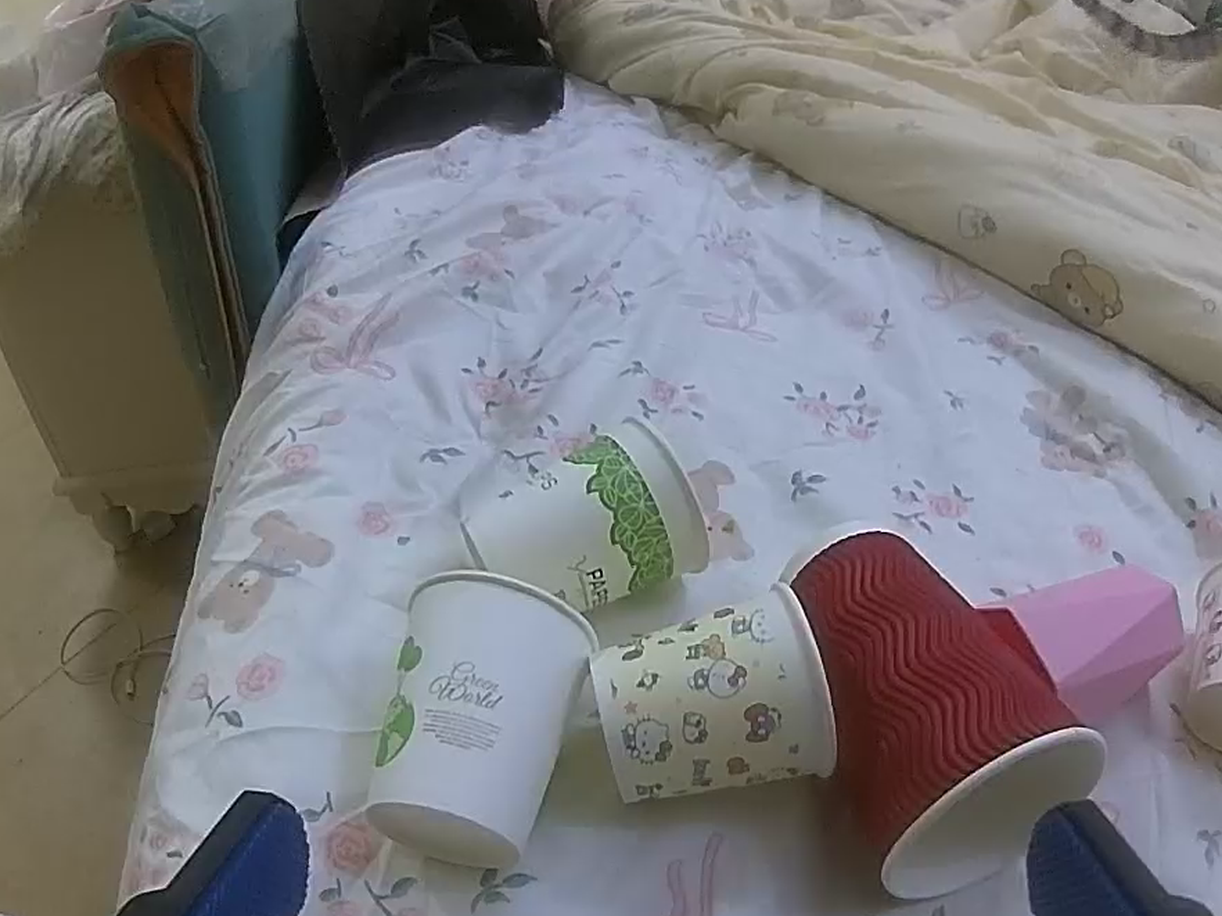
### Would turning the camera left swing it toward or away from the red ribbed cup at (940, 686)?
away from

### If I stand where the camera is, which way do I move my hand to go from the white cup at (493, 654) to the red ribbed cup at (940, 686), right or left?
right

